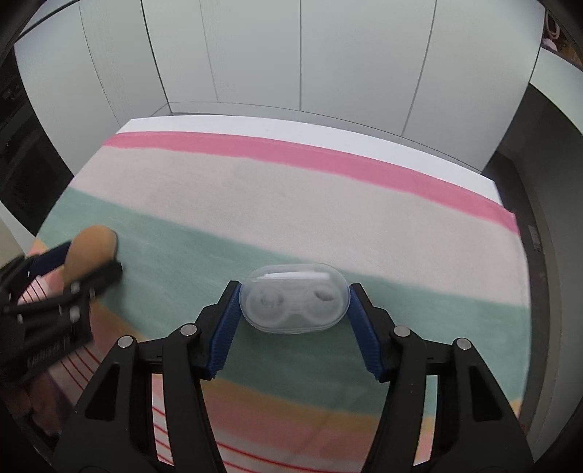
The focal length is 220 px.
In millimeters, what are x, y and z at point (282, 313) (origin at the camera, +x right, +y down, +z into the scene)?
(-5, 44, 111)

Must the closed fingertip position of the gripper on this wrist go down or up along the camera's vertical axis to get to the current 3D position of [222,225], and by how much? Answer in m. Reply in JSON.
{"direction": "up", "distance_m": 0.039}

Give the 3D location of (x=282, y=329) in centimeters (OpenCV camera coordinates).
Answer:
(-0.5, 5.3, 11.0)

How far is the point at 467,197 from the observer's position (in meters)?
0.168

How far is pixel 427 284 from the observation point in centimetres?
12.7

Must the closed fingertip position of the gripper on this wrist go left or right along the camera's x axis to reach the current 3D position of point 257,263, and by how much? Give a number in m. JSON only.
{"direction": "left", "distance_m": 0.023}

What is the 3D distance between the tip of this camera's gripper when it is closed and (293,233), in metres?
0.039

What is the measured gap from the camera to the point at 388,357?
6.3cm

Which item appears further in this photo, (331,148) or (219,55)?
(219,55)

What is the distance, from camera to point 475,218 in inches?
6.09

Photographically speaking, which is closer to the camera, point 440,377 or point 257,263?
point 440,377

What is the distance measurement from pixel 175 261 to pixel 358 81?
35.45 inches

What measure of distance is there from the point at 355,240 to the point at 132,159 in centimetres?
25.0

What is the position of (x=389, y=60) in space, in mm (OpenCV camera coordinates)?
(353, -612, 590)

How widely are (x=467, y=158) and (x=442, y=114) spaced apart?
0.807 ft

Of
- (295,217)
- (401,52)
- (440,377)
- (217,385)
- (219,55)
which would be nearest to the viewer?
(440,377)

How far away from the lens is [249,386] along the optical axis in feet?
0.325

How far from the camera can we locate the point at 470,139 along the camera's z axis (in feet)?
2.201

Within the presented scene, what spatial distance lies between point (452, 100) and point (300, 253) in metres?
0.911

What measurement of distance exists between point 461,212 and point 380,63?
771 mm

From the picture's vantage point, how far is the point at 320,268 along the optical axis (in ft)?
0.406

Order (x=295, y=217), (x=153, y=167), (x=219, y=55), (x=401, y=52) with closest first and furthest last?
(x=295, y=217) → (x=153, y=167) → (x=401, y=52) → (x=219, y=55)

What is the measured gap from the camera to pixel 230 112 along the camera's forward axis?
1.065 metres

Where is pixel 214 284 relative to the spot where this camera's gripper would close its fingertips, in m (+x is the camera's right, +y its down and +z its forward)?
(-0.049, -0.002, 0.001)

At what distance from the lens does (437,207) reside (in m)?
0.161

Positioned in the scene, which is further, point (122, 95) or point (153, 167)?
point (122, 95)

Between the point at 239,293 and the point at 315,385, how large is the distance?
0.216 feet
